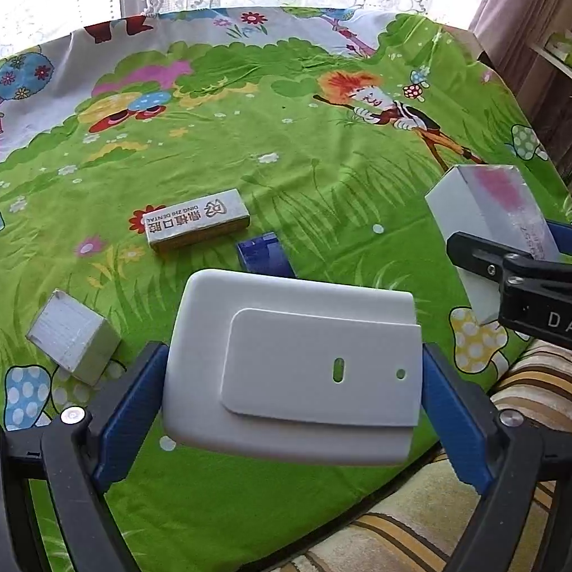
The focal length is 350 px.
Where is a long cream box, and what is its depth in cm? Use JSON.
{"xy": [197, 220], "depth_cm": 25.1}
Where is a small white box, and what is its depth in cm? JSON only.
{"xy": [74, 336], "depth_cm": 16.8}
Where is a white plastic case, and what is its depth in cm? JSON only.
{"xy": [297, 362], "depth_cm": 10.0}
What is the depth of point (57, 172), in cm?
28.7
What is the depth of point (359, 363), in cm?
10.1
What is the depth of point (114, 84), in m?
0.392
